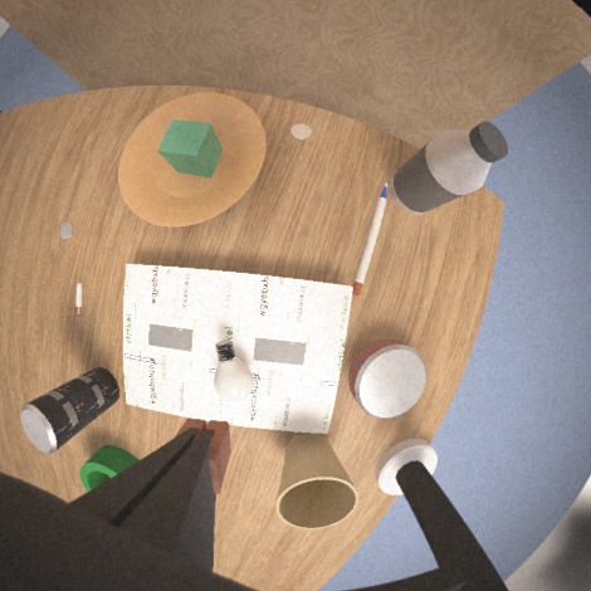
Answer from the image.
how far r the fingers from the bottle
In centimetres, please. 23.8 cm
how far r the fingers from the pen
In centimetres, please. 23.7 cm
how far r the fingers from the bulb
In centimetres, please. 12.0 cm
